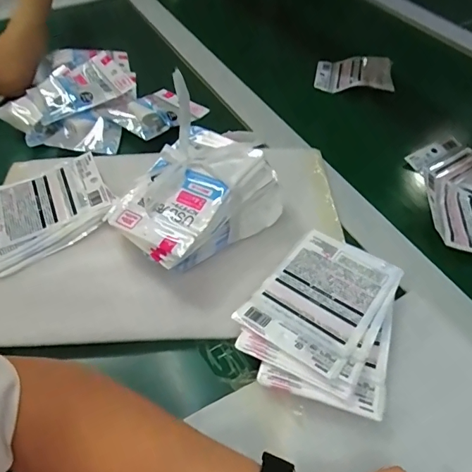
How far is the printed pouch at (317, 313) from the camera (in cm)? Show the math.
Edge pixels: (254, 292), (364, 362)
True size ≈ 12.2 cm
Size in the image = √((364 − 254)² + (362 − 292)²) = 130 px
Focal length ≈ 420 px
Depth = focal length × true size ÷ size in the image = 420 × 12.2 ÷ 130 = 39.4 cm
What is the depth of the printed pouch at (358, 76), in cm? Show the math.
Edge pixels: (315, 75), (391, 73)
True size ≈ 13.0 cm
Size in the image = √((391 − 315)² + (75 − 73)²) = 76 px
Depth = focal length × true size ÷ size in the image = 420 × 13.0 ÷ 76 = 71.8 cm
